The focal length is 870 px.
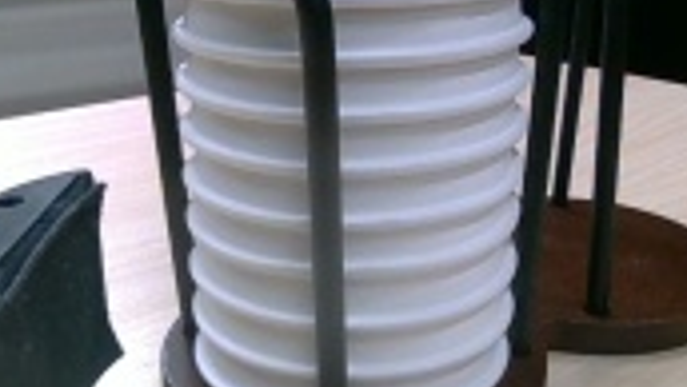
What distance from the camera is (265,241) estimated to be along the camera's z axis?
19.9 cm

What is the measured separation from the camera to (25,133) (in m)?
0.496

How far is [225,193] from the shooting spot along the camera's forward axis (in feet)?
0.661

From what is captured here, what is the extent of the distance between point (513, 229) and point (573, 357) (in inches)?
2.33

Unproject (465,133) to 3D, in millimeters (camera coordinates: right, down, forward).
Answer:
(27, -13, 192)

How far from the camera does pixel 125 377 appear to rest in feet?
0.830

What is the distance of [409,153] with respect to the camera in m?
0.187

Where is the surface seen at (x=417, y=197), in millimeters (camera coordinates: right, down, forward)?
(16, 1, 192)

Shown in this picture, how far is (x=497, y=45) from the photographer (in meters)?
0.188

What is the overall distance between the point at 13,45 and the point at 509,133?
1493 mm

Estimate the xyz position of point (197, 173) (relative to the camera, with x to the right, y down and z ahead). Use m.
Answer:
(-0.035, -0.005, 0.209)

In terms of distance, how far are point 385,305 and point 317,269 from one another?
0.073 feet

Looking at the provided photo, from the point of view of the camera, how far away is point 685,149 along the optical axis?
0.467 metres

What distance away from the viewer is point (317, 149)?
17.3cm

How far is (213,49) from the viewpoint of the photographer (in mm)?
188

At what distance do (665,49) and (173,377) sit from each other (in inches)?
34.07

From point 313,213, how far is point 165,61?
0.064 meters
